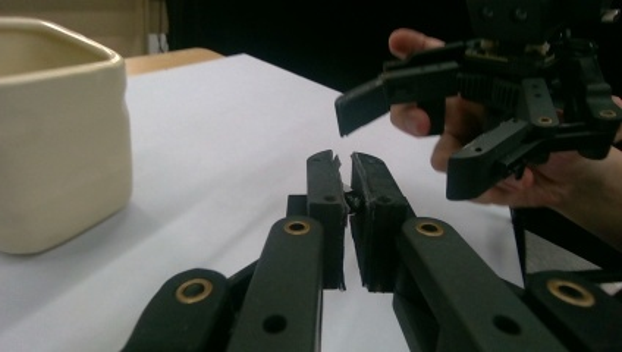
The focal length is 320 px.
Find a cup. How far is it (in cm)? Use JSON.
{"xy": [57, 138], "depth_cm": 15.9}
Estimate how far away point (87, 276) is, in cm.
18.6
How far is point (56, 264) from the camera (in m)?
0.187
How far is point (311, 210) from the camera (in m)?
0.081
